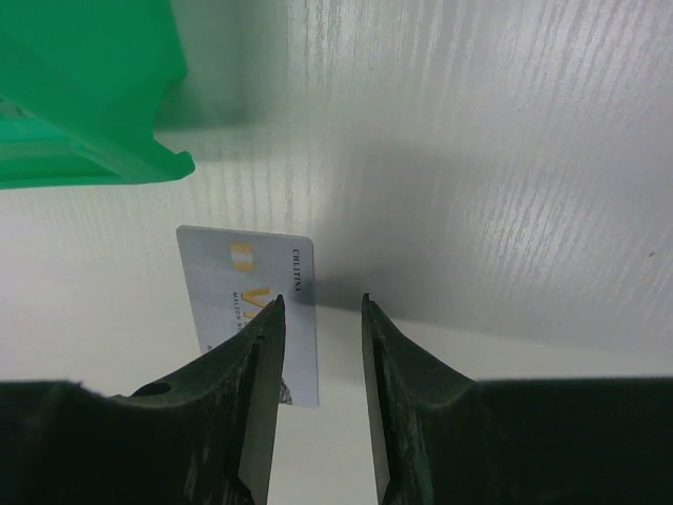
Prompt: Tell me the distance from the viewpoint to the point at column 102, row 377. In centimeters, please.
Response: 21.0

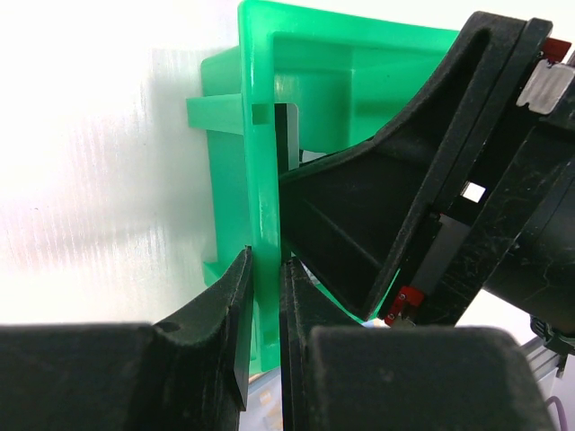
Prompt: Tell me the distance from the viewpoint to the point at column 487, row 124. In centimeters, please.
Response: 8.5

